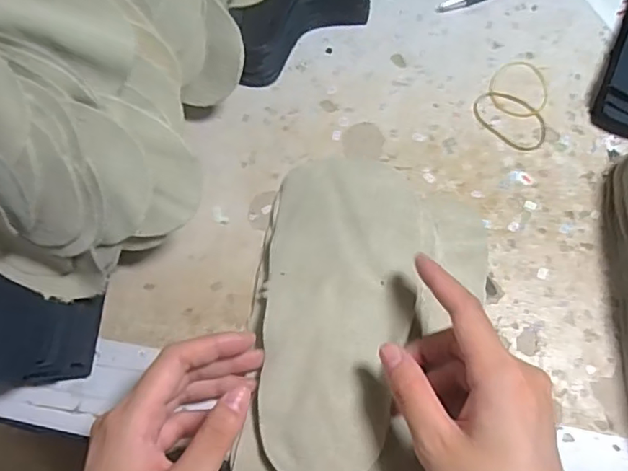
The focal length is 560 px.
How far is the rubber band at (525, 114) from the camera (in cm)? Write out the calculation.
Opposite edges: (477, 97), (544, 141)
Real size: about 5.6 cm
Size in pixels = sqrt((544 - 477)^2 + (141 - 97)^2) = 80 px
Depth = focal length * real size / size in pixels = 560 * 5.6 / 80 = 39.2 cm
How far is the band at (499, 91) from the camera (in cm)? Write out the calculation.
Opposite edges: (487, 90), (546, 90)
Real size: about 4.2 cm
Size in pixels = 546 - 487 = 59 px
Depth = focal length * real size / size in pixels = 560 * 4.2 / 59 = 39.9 cm
